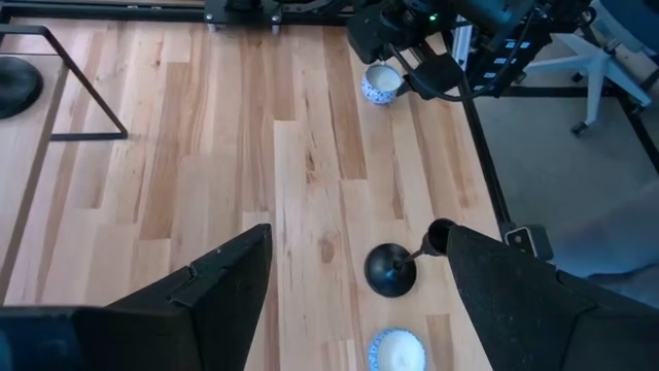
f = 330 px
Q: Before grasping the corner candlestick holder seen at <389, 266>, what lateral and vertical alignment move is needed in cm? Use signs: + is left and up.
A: [-6, -18]
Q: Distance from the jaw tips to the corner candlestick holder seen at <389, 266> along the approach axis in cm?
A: 27
